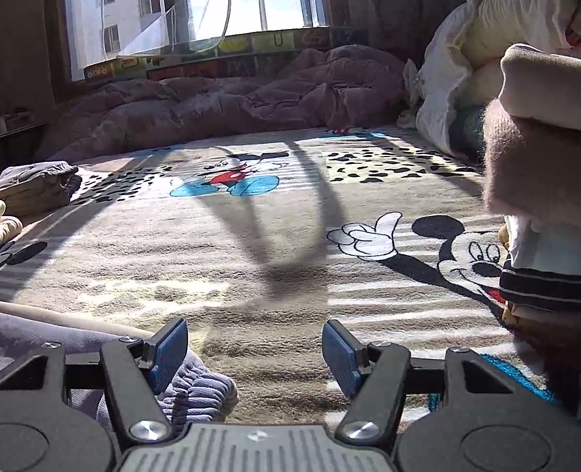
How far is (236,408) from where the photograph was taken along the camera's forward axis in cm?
17.0

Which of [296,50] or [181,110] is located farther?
[296,50]

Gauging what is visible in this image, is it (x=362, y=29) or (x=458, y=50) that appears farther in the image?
(x=362, y=29)

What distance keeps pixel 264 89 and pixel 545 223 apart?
1308 millimetres

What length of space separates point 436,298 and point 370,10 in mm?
1535

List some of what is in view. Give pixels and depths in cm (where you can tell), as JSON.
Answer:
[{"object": "purple quilt", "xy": [236, 101], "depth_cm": 125.4}, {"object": "ribbed cuff", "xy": [202, 390]}]

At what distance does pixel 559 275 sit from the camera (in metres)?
0.181

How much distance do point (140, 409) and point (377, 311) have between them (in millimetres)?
210

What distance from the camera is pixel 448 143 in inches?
25.87

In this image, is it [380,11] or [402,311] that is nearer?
[402,311]

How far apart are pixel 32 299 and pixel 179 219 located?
8.41 inches

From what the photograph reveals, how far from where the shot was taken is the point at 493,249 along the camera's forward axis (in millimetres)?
315

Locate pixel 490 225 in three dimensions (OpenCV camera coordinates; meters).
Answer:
(0.223, -0.012, 0.356)

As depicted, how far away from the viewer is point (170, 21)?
1.422m

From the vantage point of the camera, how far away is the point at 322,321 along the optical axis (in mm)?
244

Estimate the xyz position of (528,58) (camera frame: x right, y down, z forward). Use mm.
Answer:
(117, -84, 130)

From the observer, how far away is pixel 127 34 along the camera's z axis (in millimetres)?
1435

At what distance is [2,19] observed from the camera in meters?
1.296
